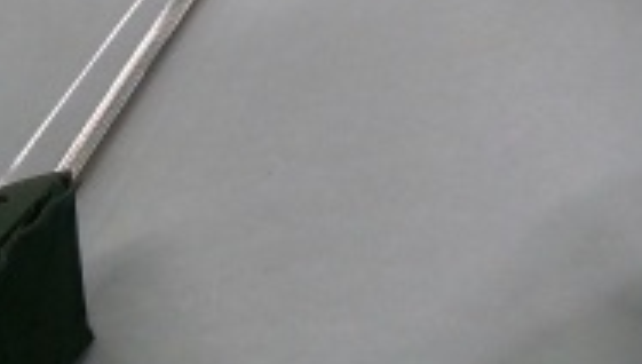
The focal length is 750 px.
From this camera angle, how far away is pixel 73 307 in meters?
0.086

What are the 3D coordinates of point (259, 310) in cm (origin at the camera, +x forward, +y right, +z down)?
(10.2, -0.9, 1.8)

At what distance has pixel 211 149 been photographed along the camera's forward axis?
11.4cm

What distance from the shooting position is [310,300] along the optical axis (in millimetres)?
103

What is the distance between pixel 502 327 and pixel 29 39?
88 mm

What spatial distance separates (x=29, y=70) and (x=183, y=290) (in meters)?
0.047

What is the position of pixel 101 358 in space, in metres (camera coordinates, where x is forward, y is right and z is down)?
(0.099, -0.029, 0.024)

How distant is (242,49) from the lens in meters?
0.123

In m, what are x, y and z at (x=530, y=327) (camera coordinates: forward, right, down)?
(0.102, 0.028, 0.020)

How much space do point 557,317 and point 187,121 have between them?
0.202 feet

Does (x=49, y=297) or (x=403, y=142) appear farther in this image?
(x=403, y=142)

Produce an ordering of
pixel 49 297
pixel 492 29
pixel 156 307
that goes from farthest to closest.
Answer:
pixel 492 29 → pixel 156 307 → pixel 49 297

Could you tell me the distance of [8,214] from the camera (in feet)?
0.253

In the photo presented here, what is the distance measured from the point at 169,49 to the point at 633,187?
0.249 ft

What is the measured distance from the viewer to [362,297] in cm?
10.3

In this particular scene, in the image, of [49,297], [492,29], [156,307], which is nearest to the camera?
[49,297]

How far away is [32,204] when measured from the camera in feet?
0.260

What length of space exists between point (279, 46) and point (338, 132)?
1.9 cm

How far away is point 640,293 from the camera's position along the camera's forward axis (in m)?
0.104

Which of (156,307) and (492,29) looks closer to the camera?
(156,307)

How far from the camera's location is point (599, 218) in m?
0.109
